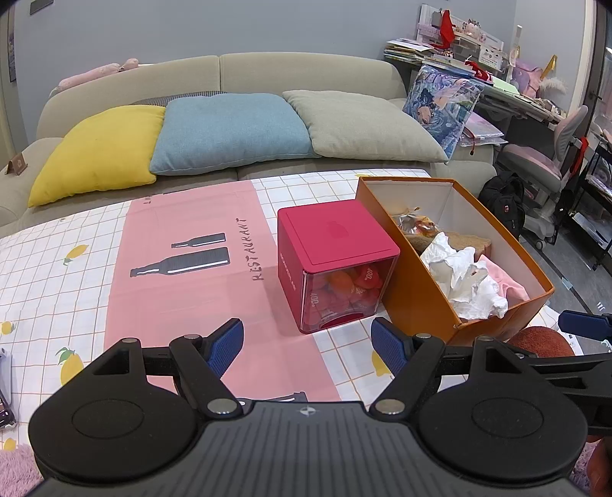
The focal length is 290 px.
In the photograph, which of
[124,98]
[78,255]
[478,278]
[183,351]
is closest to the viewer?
[183,351]

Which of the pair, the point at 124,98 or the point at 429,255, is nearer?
the point at 429,255

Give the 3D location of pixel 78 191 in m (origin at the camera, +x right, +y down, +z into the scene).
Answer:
(-0.592, -0.165, 0.545)

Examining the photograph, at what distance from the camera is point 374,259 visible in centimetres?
30.2

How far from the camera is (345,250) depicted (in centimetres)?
30.9

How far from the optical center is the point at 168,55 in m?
1.024

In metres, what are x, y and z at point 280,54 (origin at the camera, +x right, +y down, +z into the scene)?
(-0.128, -0.960, 1.110)

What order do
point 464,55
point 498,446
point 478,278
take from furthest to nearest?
point 464,55, point 478,278, point 498,446

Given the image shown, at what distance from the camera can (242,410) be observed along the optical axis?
6.0 centimetres

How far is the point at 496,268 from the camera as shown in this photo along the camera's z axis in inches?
14.96

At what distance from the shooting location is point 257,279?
0.424 m

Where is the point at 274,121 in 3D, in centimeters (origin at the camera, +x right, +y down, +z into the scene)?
(-8.9, -35.7, 69.4)

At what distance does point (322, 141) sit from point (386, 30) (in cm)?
123.6

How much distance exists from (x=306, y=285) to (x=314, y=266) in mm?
26

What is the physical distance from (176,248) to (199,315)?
0.503 ft

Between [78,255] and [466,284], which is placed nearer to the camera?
[466,284]

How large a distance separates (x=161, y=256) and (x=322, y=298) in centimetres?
29.6

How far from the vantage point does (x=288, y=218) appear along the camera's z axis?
344 mm

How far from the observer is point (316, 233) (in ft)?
1.071

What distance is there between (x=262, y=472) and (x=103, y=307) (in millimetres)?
439

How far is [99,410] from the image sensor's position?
48 millimetres

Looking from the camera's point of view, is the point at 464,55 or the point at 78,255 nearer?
the point at 78,255

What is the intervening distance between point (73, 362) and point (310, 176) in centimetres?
61.6
